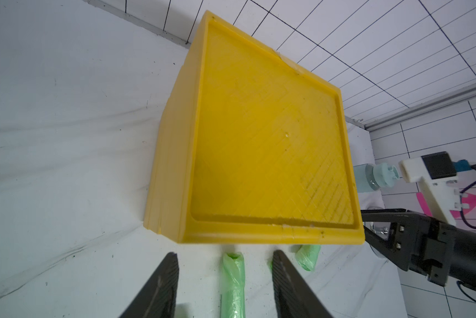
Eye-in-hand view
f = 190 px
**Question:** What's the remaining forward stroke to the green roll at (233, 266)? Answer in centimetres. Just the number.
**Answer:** 14.0

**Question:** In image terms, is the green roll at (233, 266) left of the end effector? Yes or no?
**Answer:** No

